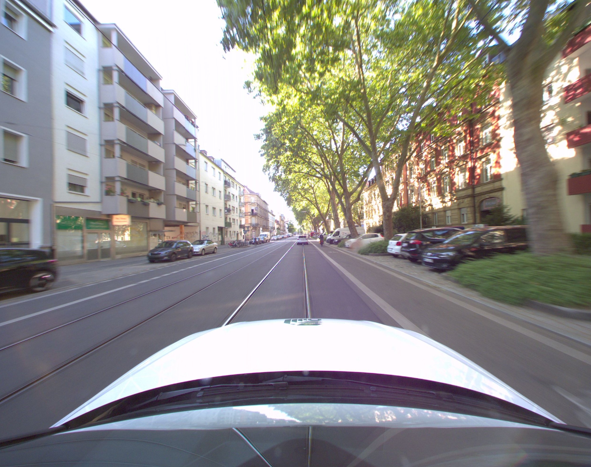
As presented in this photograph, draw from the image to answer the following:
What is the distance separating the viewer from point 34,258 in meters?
7.85

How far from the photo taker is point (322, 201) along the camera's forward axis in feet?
206

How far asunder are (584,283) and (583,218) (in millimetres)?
14898

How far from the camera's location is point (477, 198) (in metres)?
21.6

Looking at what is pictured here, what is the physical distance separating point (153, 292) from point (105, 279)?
17.9 ft

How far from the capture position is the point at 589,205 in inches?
552

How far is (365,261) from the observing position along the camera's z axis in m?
12.7

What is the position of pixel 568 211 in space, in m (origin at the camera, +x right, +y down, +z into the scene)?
(17.38, -1.38, 14.17)

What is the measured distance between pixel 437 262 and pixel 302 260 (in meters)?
6.81

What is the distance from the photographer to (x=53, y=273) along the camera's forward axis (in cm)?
840

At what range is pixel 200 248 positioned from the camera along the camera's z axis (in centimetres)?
2067

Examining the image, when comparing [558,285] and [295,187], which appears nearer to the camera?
[558,285]

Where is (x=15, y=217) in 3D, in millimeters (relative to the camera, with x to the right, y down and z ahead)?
(-15984, -896, 13400)

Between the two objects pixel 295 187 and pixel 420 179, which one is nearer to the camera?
pixel 420 179

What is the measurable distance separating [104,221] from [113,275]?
31.8 ft

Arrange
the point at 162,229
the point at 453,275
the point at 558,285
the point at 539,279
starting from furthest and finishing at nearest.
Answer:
the point at 162,229, the point at 453,275, the point at 539,279, the point at 558,285

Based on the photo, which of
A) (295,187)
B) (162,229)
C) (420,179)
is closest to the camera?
(162,229)

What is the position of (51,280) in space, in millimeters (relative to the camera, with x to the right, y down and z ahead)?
(-8572, 1626, 8243)

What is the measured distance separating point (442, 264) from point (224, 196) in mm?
41847

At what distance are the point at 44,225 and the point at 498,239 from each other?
74.1 ft

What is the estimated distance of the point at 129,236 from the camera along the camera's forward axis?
20.3 meters

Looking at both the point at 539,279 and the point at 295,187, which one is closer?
the point at 539,279

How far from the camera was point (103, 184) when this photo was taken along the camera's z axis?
1743 centimetres
